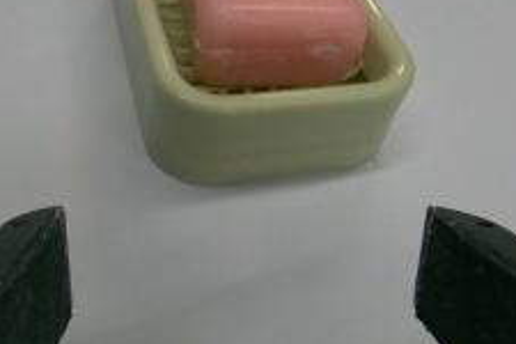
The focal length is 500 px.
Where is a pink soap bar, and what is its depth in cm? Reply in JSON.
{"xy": [276, 14], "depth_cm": 14.6}
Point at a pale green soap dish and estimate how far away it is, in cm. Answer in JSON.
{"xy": [225, 136], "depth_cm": 14.8}
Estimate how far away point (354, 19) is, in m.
0.15
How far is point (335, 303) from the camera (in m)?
0.15
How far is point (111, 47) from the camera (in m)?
0.20
